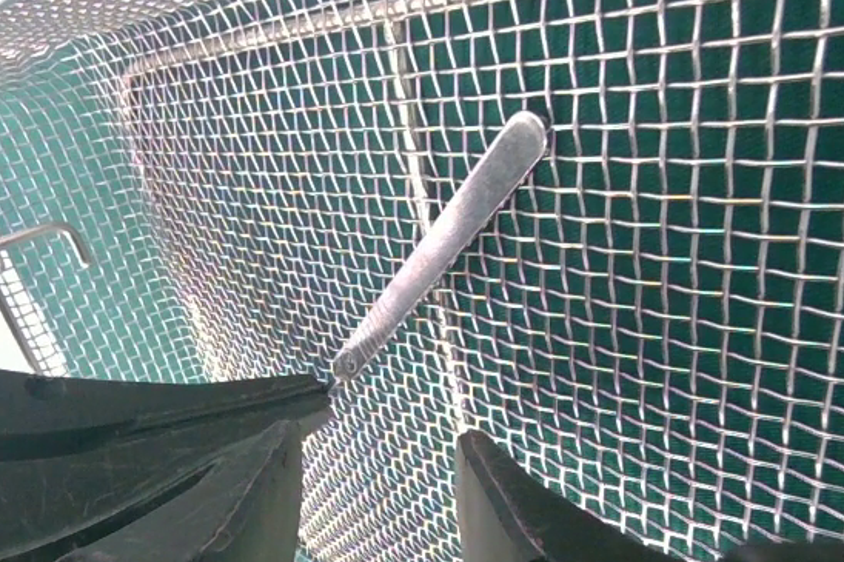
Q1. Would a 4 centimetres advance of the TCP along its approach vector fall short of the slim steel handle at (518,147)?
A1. No

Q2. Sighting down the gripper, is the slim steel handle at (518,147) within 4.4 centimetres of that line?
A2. No

